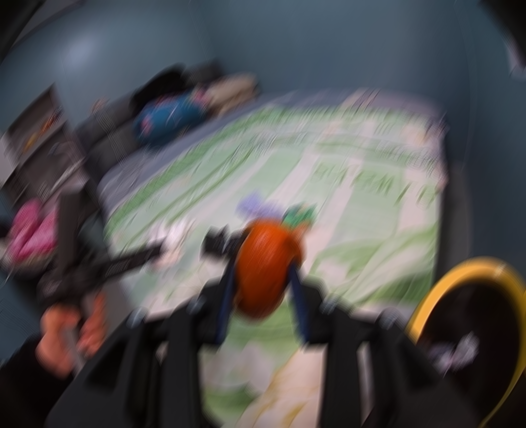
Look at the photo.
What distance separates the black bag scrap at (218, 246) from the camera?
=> I'd say 38.6 centimetres.
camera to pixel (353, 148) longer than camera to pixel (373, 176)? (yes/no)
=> yes
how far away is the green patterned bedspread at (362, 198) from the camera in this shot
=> That's 41.7 centimetres.
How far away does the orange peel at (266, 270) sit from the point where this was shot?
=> The orange peel at (266, 270) sits about 10.9 centimetres away.
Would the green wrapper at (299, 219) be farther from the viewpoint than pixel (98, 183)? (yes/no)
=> no
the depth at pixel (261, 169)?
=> Looks like 65.0 centimetres.
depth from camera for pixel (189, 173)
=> Around 82.8 centimetres.
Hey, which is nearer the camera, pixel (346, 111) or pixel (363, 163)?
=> That would be pixel (363, 163).
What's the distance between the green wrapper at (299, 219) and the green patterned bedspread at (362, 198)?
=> The distance is about 16.7 centimetres.
